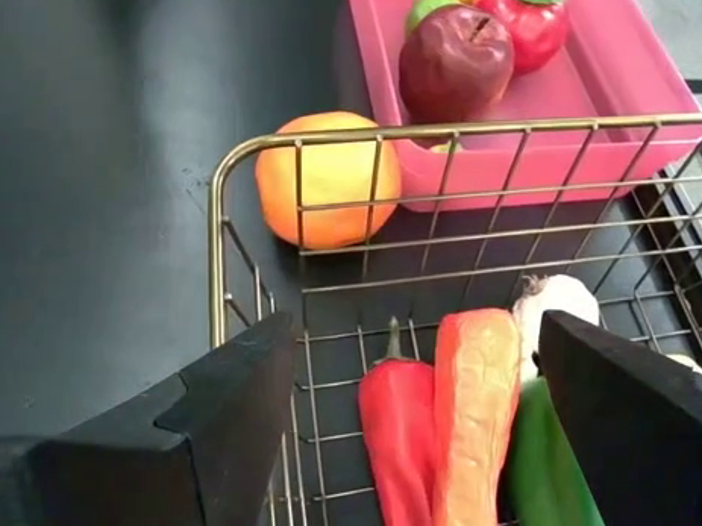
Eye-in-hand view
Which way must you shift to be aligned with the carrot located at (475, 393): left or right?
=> For the carrot located at (475, 393), it's right.
